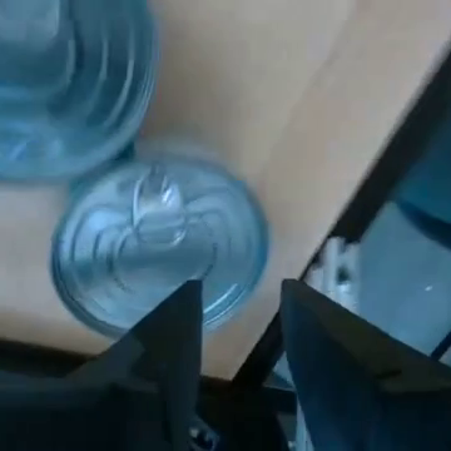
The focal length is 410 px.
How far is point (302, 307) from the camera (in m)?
0.087
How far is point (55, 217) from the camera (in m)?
0.172
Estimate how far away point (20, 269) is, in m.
0.180
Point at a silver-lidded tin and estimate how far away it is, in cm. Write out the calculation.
Location: (157, 244)
Opposite edges: (50, 251), (267, 235)
Span in pixels = √((267 − 50)² + (251 − 235)²) = 218 px
Physical span ≈ 8.2 cm
Distance from the camera = focal length × physical span ÷ span in pixels = 410 × 8.2 ÷ 218 = 15.4 cm
